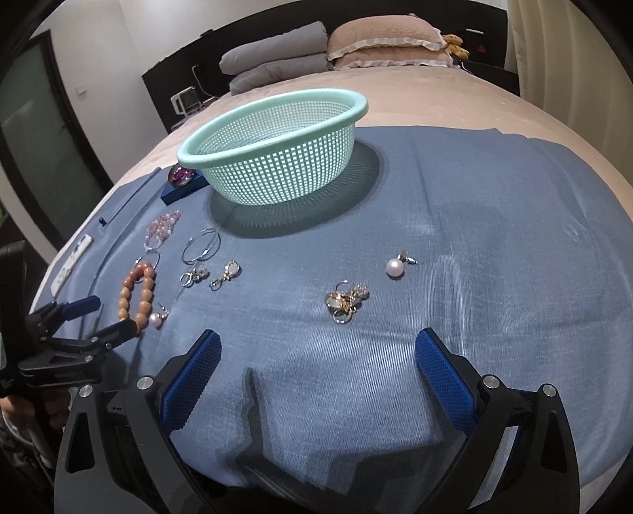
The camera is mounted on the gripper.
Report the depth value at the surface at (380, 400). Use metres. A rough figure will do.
0.11 metres
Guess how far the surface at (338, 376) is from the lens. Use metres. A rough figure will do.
0.12 metres
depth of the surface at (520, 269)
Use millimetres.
124 millimetres
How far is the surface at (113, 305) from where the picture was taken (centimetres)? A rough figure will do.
20 centimetres
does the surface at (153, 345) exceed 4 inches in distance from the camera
yes
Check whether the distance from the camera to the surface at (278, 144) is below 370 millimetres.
yes
